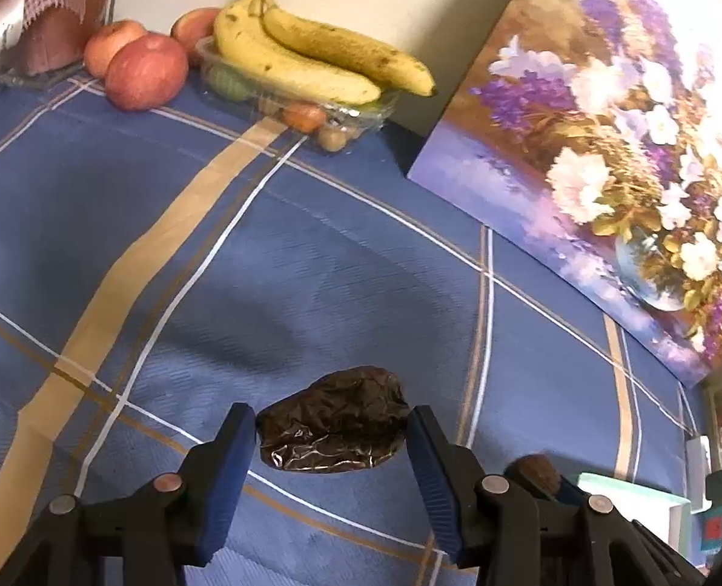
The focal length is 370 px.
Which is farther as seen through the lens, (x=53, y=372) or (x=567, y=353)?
(x=567, y=353)

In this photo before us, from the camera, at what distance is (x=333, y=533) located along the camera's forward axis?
16.3 centimetres

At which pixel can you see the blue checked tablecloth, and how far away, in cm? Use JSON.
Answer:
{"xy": [138, 250], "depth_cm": 19.5}

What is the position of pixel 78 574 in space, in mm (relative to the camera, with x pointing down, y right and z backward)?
(53, -52, -39)

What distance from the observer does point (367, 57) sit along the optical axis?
278 millimetres

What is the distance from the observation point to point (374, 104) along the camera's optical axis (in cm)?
29.9

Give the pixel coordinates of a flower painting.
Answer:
(622, 129)

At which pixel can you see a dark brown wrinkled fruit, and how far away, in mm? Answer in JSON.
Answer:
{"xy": [335, 435], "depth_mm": 111}

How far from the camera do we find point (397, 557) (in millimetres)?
167

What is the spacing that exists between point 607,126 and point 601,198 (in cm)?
7.5

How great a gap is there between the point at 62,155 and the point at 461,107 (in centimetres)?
33.4

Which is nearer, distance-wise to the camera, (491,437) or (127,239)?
(127,239)

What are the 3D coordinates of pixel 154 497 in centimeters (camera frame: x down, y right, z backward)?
(4.4, -4.4, -6.3)

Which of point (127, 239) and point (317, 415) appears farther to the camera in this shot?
point (127, 239)

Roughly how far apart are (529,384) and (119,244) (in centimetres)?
30.9

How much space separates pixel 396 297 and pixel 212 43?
275 mm

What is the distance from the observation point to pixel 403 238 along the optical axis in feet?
0.95

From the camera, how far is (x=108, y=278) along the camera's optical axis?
0.18 meters

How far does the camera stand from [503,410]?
24.4 cm

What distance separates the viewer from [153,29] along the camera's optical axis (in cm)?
32.1
